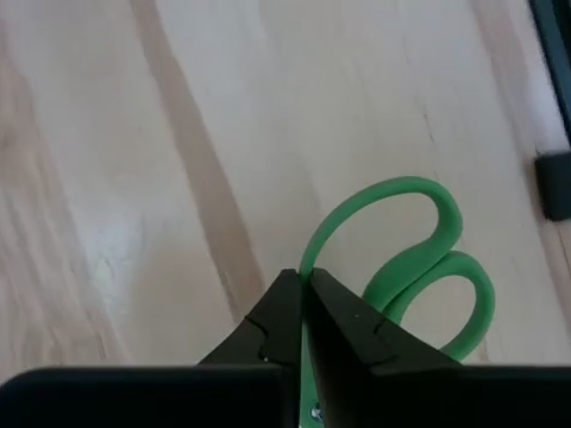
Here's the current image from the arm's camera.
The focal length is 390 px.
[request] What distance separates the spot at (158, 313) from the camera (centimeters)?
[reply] About 14.2 centimeters.
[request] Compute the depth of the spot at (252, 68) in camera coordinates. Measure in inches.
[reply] About 5.6 inches.
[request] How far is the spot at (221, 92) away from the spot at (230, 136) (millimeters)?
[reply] About 17 millimeters.
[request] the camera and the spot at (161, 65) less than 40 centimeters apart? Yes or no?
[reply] Yes.
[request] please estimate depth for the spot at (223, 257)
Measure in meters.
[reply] About 0.144 meters.
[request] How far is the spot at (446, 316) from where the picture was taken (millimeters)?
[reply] About 151 millimeters.
